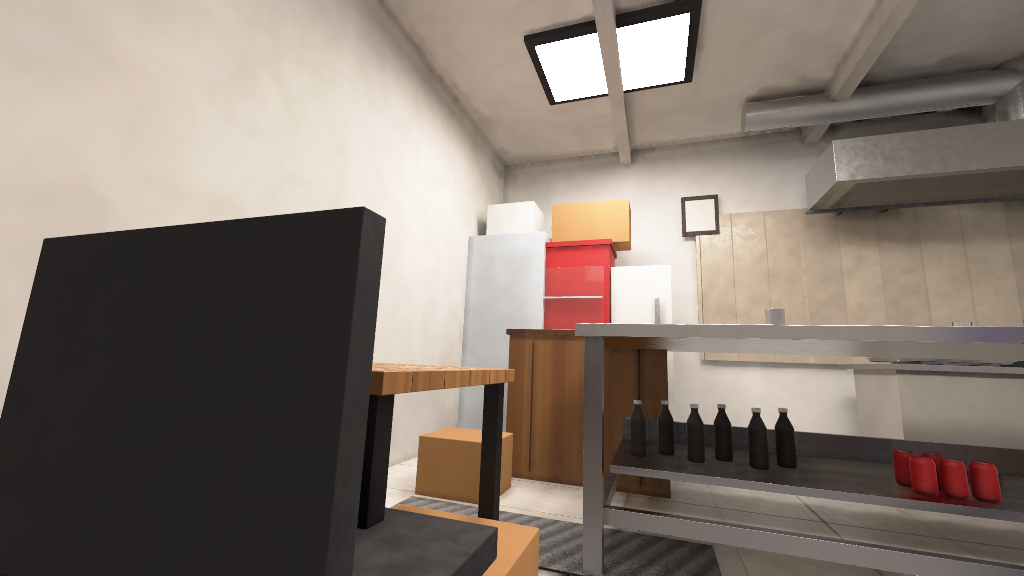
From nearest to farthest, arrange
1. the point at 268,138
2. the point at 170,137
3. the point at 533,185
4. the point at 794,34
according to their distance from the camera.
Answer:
the point at 170,137
the point at 268,138
the point at 794,34
the point at 533,185

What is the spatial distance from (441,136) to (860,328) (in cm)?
331.9

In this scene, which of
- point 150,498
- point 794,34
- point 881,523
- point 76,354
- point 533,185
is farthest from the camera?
point 533,185

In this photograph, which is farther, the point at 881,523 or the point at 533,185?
the point at 533,185

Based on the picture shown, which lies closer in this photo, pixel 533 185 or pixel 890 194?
pixel 890 194

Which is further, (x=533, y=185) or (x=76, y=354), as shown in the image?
(x=533, y=185)

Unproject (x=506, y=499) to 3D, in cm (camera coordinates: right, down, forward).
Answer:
(-3.1, 118.7, 233.5)

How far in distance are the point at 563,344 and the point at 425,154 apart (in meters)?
1.948

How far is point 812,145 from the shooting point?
165.63 inches

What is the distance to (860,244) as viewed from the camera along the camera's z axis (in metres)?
3.875

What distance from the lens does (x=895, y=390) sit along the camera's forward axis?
9.356 ft

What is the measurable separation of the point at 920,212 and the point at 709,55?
8.099ft

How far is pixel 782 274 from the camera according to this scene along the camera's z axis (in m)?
4.038

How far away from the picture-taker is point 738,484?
152.3 cm

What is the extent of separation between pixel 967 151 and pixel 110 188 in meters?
5.009

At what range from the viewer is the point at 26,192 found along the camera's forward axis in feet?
4.118

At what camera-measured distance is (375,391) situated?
27.69 inches

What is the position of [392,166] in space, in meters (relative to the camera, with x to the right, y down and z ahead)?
(-0.868, -0.883, 3.024)

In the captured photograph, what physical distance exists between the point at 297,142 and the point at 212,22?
58.1cm

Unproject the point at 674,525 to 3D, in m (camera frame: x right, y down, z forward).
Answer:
(0.574, 0.839, 1.470)

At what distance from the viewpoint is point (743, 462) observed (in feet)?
5.945

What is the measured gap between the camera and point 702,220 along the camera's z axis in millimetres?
4360

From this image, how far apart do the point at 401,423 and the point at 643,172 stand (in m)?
3.657
